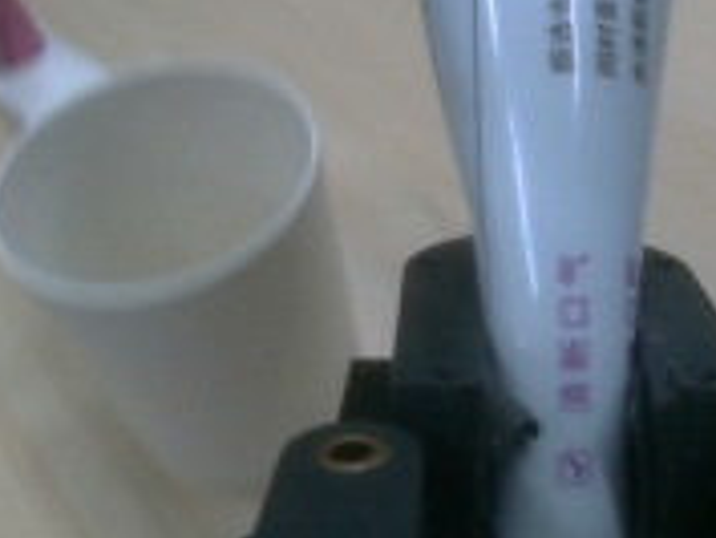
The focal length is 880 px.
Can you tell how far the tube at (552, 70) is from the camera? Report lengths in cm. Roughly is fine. 7 centimeters
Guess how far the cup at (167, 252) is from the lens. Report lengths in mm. 256 millimeters
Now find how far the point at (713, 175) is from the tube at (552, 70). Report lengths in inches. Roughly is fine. 10 inches
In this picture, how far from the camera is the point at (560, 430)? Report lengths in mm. 71 millimeters
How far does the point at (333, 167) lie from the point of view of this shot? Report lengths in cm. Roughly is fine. 34 centimeters
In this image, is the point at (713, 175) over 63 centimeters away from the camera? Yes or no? no
